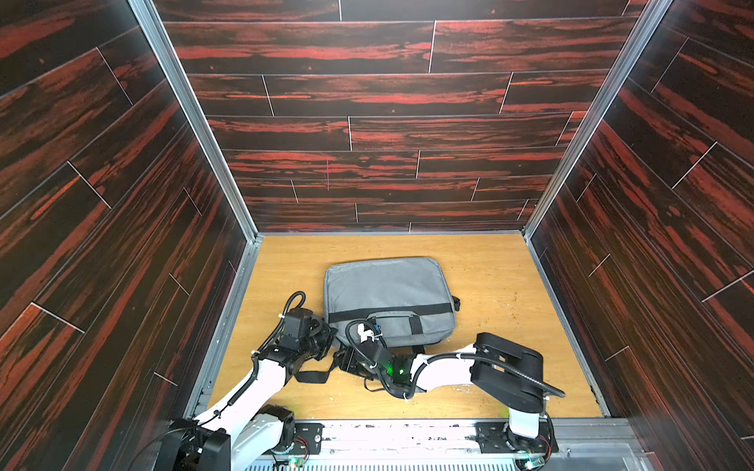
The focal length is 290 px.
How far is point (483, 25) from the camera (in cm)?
69.9
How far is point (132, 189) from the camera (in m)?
0.654
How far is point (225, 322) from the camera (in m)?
1.013
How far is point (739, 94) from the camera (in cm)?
51.9
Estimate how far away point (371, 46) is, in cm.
73.0
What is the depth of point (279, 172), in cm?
101.5
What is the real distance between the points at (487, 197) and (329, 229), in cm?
65.2
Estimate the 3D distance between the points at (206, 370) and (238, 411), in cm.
55.5
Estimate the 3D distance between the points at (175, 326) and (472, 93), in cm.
106.1
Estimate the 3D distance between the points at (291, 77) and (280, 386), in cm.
78.5
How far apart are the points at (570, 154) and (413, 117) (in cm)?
54.5
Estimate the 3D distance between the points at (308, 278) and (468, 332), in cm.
59.9
